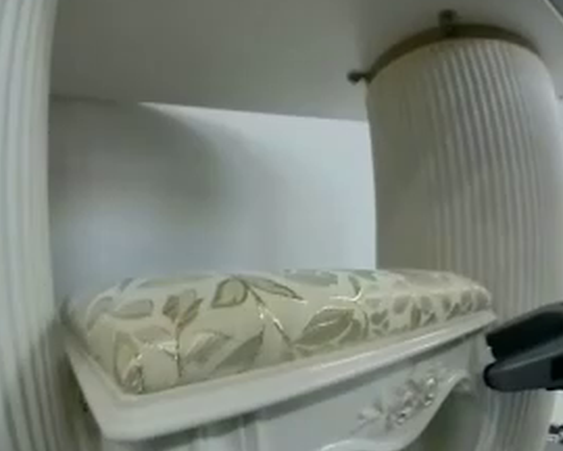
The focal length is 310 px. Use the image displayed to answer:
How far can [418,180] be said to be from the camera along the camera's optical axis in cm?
41.7

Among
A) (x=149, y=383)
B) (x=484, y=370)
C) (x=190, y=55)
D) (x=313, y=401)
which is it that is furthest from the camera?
(x=190, y=55)

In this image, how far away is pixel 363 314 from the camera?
0.144 m

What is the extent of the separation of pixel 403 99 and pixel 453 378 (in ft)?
1.132

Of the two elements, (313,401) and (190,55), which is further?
(190,55)

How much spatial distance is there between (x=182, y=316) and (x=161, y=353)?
17 mm

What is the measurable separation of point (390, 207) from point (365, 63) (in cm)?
19.8

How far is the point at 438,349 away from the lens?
20.9 centimetres

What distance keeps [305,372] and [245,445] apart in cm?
3.7

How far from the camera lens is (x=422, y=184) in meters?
0.411

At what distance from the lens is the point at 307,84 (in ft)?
1.661

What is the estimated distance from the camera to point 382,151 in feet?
1.513

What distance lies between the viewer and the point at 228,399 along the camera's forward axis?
3.58 inches

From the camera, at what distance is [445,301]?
0.205 m

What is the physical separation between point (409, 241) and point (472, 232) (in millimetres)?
85

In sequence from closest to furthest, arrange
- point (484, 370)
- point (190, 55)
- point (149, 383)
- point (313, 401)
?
1. point (149, 383)
2. point (313, 401)
3. point (484, 370)
4. point (190, 55)

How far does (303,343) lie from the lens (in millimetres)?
122

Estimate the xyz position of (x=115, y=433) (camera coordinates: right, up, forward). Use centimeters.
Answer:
(-4.6, -5.7, 6.7)

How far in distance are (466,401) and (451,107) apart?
1.044 ft

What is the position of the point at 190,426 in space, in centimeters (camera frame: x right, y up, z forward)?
(-2.6, -6.0, 7.9)

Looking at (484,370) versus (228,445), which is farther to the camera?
(484,370)

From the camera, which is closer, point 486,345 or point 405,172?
point 486,345

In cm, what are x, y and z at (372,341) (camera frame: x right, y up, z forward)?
(4.6, -5.3, 14.9)
